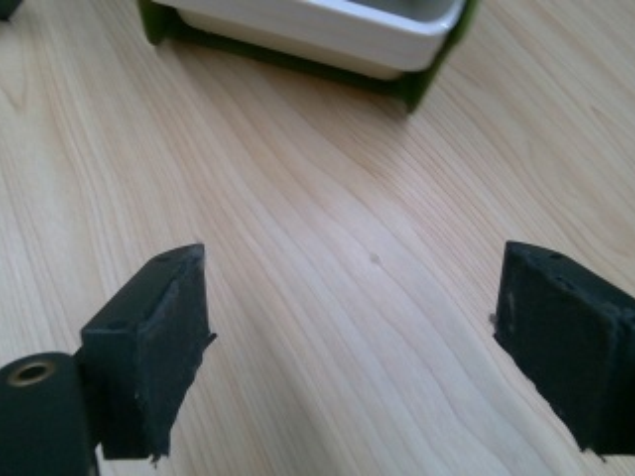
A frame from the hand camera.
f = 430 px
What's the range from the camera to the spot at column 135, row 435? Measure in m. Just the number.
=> 0.065
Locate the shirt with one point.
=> No shirt in view
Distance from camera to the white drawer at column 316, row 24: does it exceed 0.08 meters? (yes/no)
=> Yes
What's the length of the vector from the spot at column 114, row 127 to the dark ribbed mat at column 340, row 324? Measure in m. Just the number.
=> Dark ribbed mat not found
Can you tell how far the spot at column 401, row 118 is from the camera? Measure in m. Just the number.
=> 0.234
